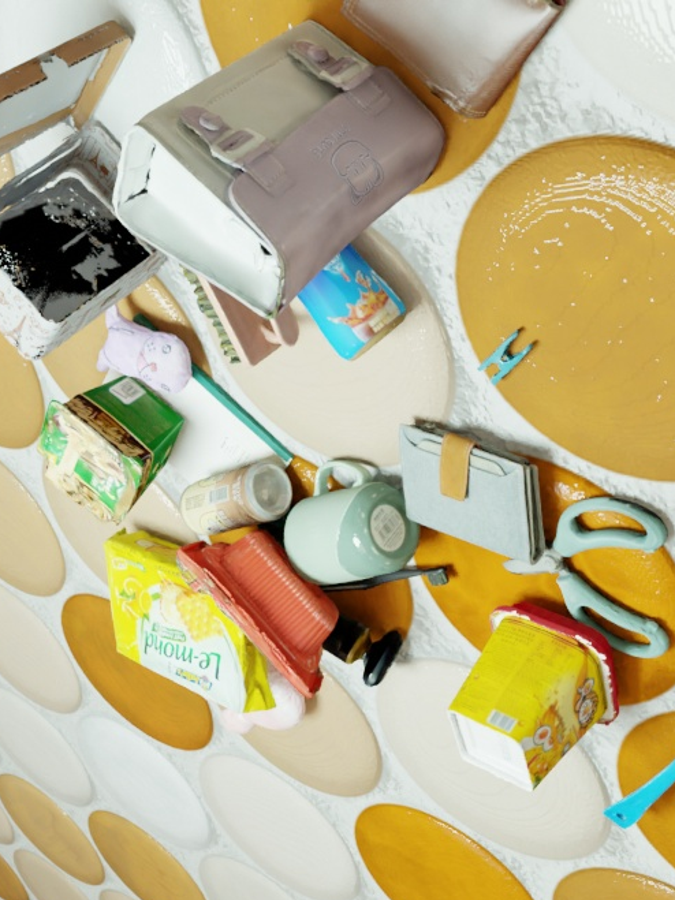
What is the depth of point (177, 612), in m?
1.36
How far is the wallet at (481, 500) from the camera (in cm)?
103.7
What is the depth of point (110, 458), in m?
1.20
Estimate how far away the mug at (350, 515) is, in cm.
114.0
